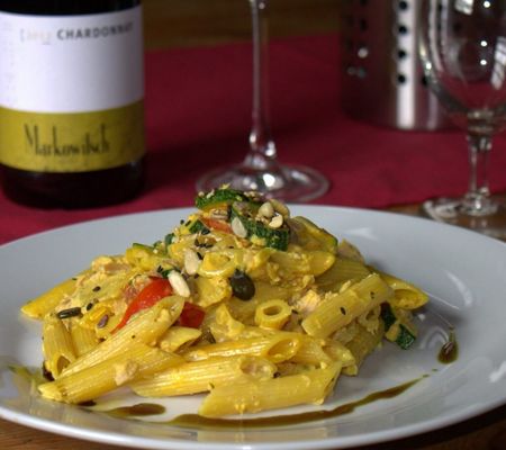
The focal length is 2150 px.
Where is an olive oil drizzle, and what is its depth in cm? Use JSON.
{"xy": [288, 419], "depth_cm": 88.8}
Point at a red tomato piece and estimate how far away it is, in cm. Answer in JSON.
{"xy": [146, 298], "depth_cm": 94.4}
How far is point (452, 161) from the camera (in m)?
1.292
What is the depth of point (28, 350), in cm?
96.3
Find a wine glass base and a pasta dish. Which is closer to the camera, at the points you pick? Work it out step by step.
Wine glass base: at (269, 181), depth: about 127.0 cm
Pasta dish: at (224, 312), depth: about 93.9 cm
Comparison: 93.9 < 127.0
Answer: pasta dish
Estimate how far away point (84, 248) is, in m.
1.071
